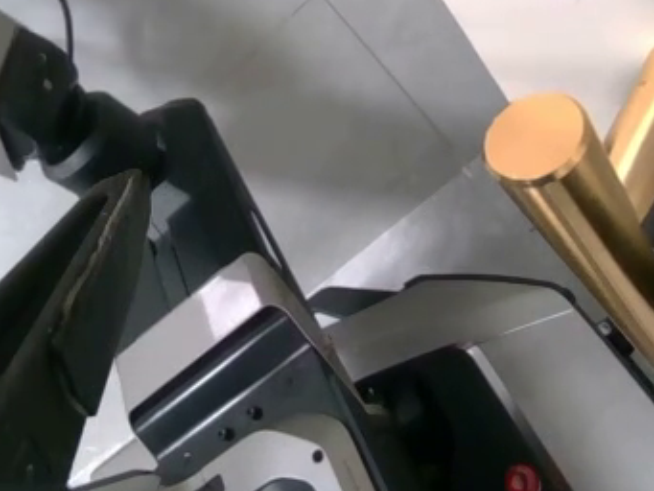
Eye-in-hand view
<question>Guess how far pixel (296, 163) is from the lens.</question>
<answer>Measured from the camera, pixel (296, 163) is 79.0 cm away.</answer>
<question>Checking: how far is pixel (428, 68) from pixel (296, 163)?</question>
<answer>A string stretched from pixel (428, 68) to pixel (296, 163) would measure 20.2 cm.</answer>
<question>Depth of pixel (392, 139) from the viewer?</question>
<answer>Pixel (392, 139) appears at a camera distance of 79.8 cm.</answer>
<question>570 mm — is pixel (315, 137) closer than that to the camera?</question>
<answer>No.</answer>
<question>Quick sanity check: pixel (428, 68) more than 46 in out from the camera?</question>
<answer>No.</answer>
